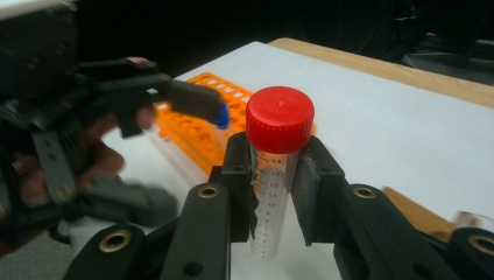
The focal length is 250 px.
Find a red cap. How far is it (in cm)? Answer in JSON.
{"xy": [279, 125], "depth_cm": 6.3}
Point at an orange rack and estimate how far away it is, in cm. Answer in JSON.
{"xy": [186, 127], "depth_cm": 32.7}
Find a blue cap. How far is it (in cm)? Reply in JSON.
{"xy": [221, 119], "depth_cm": 20.9}
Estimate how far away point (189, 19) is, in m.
1.164
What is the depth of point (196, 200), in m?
0.063
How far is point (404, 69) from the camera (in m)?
0.475
